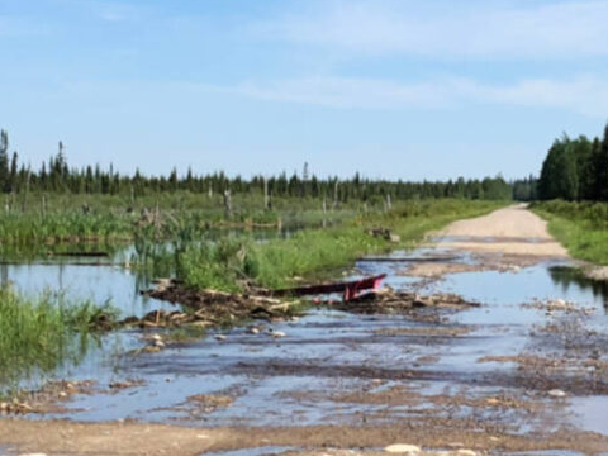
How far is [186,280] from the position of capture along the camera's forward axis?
997 inches

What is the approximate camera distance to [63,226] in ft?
173

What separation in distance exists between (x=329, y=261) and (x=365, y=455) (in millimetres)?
25435

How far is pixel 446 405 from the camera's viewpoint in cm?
1187

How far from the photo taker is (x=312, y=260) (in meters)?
33.2

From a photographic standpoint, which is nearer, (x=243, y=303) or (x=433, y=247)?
(x=243, y=303)

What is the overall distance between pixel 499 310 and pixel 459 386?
952cm

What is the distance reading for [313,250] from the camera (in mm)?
34843

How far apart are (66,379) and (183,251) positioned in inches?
587

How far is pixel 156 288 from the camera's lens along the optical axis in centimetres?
2415

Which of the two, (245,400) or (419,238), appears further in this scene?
(419,238)

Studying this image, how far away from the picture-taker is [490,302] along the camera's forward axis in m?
24.3

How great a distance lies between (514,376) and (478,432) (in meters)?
3.76

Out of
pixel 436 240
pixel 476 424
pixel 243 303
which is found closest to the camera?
pixel 476 424

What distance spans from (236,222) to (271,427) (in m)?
57.3

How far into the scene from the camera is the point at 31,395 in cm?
1278

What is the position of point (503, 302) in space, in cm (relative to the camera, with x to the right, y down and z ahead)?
(471, 176, 2428)

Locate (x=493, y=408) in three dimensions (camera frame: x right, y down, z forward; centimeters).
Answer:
(216, 207, 1174)

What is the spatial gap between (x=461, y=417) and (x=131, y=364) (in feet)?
20.0

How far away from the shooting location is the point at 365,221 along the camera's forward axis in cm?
6654

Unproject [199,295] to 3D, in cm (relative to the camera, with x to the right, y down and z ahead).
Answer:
(-216, 143, 2226)

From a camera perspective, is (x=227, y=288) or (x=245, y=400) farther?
(x=227, y=288)

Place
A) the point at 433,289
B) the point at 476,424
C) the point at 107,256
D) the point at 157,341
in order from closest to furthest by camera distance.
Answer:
the point at 476,424 < the point at 157,341 < the point at 433,289 < the point at 107,256
